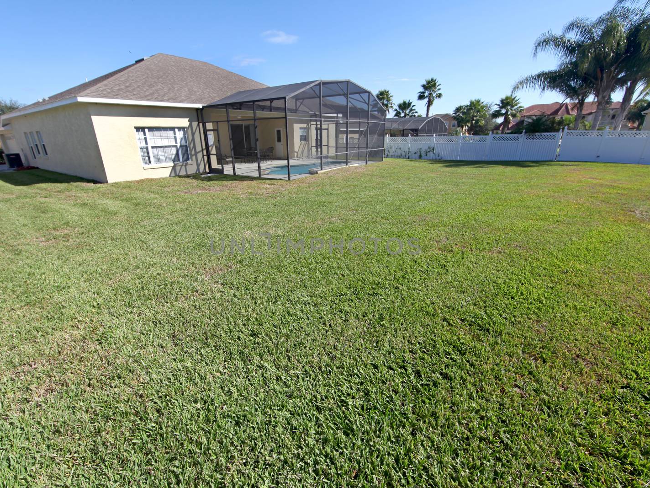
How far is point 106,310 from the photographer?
3.14m

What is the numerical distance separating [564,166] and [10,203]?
2203cm

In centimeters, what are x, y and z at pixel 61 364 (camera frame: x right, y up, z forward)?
(-226, -103, 240)

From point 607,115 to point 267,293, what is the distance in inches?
2045

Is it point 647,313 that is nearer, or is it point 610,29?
point 647,313

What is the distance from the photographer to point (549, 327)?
2890mm

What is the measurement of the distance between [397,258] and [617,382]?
2558 millimetres

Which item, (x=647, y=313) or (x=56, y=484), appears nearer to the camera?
(x=56, y=484)

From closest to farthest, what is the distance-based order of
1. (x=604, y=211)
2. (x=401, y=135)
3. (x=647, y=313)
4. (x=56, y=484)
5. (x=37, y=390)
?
1. (x=56, y=484)
2. (x=37, y=390)
3. (x=647, y=313)
4. (x=604, y=211)
5. (x=401, y=135)

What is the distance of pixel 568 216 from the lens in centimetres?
657

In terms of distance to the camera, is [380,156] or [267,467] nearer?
[267,467]

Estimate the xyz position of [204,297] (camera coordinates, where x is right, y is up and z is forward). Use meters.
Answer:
(-1.43, -0.63, 3.37)

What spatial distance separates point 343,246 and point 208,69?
721 inches

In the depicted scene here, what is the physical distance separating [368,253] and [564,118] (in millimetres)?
25125

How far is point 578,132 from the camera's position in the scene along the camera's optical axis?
16360mm

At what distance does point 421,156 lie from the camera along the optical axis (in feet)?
67.1

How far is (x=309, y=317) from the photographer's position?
9.91 feet

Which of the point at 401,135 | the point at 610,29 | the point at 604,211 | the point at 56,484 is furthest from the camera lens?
the point at 401,135

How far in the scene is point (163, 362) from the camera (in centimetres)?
244

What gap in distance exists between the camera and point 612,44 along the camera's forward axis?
1552 centimetres

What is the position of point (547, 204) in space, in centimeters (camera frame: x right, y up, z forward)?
(556, 99, 752)

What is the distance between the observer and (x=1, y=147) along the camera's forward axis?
2301 cm

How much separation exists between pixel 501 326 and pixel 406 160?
1770cm
